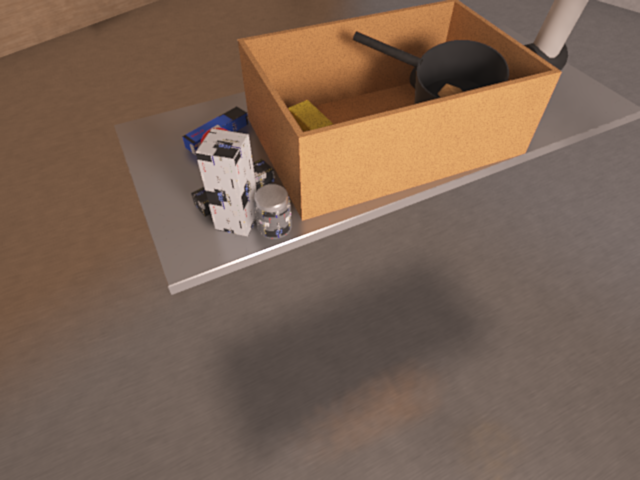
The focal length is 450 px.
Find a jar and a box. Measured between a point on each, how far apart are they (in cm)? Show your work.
Jar: at (272, 211), depth ≈ 87.4 cm
Box: at (225, 121), depth ≈ 114.5 cm
Difference in the image plane ≈ 28.8 cm
Depth difference = 114.5 - 87.4 = 27.1 cm
Distance = √(difference in the image plane² + depth difference²) = √(28.8² + 27.1²) = 39.5 cm
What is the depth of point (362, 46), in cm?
117.3
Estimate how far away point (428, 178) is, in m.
1.04
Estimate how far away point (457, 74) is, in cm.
113.2
